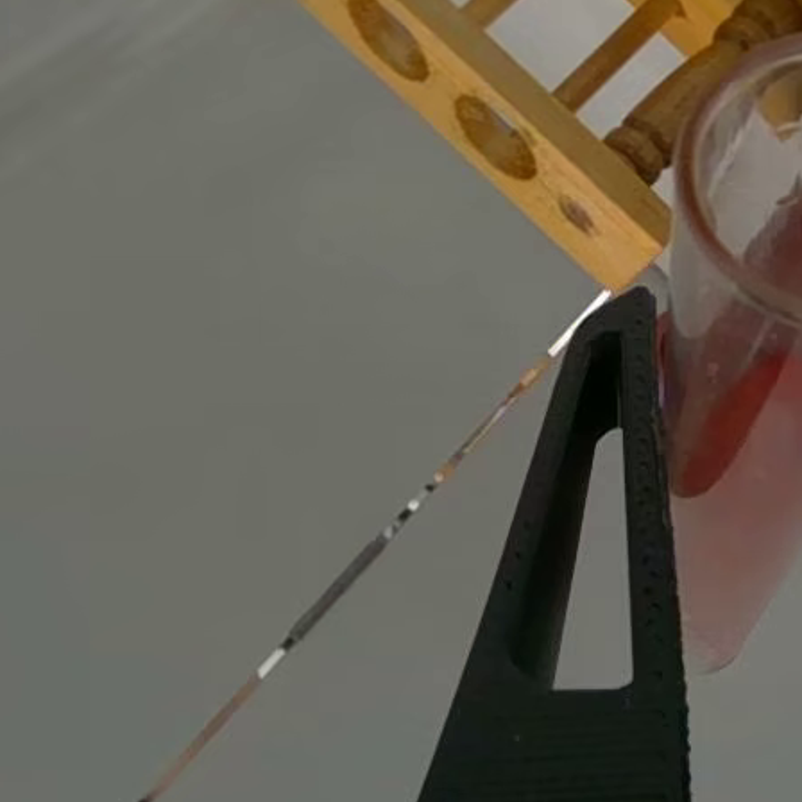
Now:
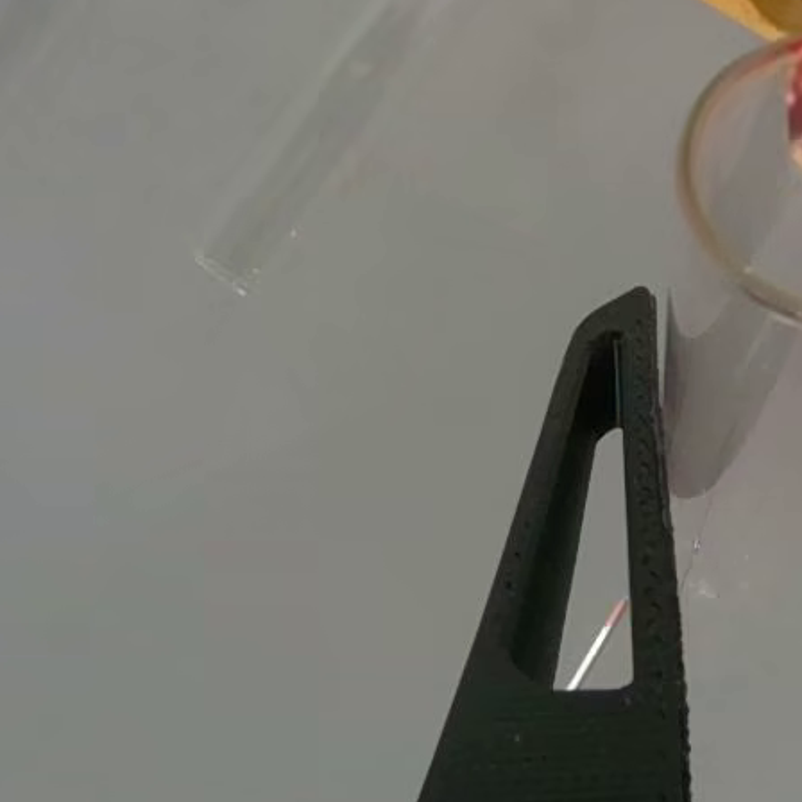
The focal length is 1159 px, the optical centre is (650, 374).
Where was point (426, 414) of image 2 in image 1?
[47, 475]
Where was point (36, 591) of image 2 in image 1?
out of view
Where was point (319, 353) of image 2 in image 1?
out of view
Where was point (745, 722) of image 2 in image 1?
out of view
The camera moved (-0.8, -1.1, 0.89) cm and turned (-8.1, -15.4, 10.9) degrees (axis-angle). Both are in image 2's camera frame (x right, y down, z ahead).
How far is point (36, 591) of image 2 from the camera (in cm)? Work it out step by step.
Same point in image 1: out of view, so can't triangulate
Depth by eye ≈ 44.4 cm
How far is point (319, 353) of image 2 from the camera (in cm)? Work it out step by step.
Same point in image 1: out of view, so can't triangulate
Depth by eye ≈ 44.1 cm
